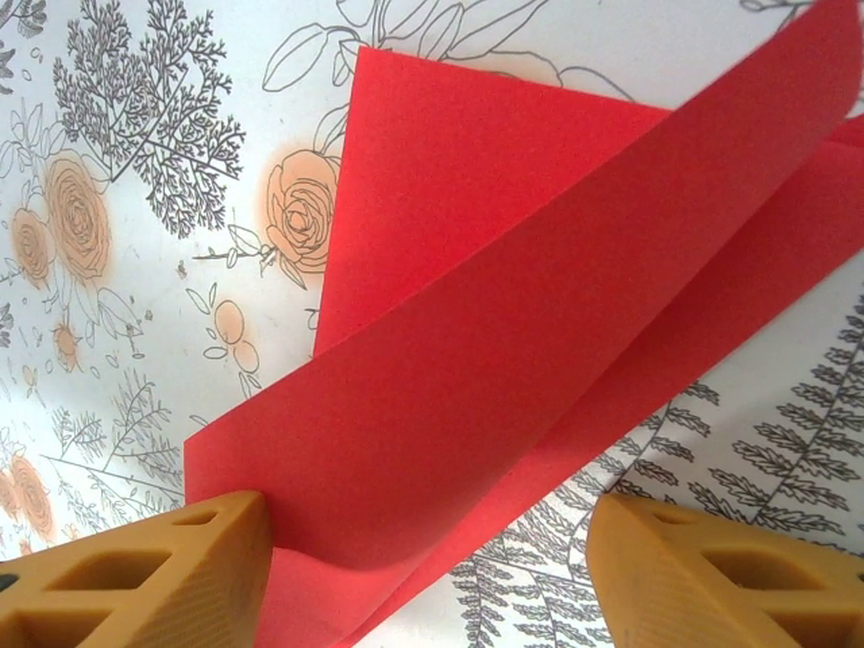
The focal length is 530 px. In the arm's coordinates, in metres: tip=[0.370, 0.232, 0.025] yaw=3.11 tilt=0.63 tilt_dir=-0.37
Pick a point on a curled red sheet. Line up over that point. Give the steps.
Curled red sheet: pixel (513, 324)
Where the gripper would land: (436, 516)
Gap right in the picture ~ 0.016 m
Gap up in the picture ~ 0.039 m
Picture right, in the arm's axes = (cos(yaw), sin(yaw)) = (cos(3.11), sin(3.11)) = (-1.000, 0.032)
Picture up, in the arm's axes = (-sin(yaw), cos(yaw)) = (-0.032, -1.000)
Move = gap right * picture right + gap up * picture up = 0.016 * (-1.000, 0.032) + 0.039 * (-0.032, -1.000) = (-0.017, -0.038) m
Goal = tip + move = (0.370, 0.232) + (-0.017, -0.038) = (0.353, 0.194) m
Length of the move = sqrt((-0.017)**2 + (-0.038)**2) = 0.042 m
Lined up already (within 0.02 m)? 0.042 >= 0.02, so no
